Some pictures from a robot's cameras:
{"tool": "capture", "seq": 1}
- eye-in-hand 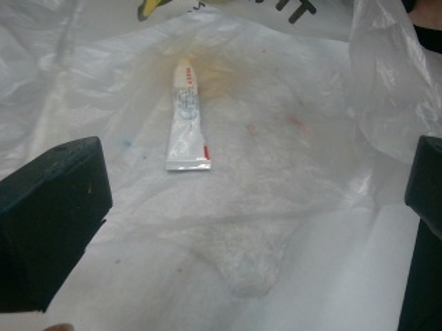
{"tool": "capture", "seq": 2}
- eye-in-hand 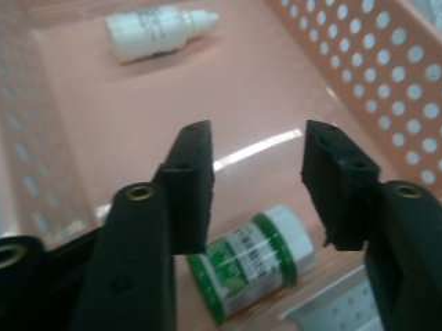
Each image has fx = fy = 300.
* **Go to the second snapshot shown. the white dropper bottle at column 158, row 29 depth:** 21 centimetres
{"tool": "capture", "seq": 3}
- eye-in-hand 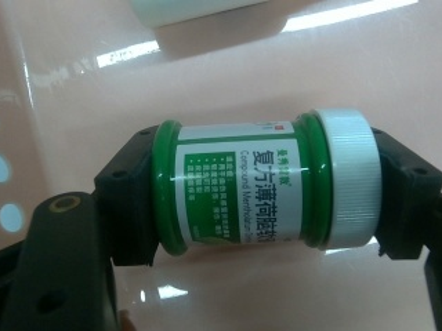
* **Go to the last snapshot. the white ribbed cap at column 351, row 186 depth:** 6 centimetres
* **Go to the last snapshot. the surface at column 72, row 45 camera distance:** 11 centimetres
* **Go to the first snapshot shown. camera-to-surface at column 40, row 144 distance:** 24 centimetres
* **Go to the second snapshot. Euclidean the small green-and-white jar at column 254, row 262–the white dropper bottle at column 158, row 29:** 17 centimetres
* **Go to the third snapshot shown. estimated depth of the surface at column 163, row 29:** 11 centimetres
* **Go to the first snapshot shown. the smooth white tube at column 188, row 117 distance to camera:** 26 centimetres
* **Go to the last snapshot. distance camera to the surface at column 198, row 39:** 11 centimetres
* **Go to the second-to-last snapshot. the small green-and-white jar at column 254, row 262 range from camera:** 14 centimetres
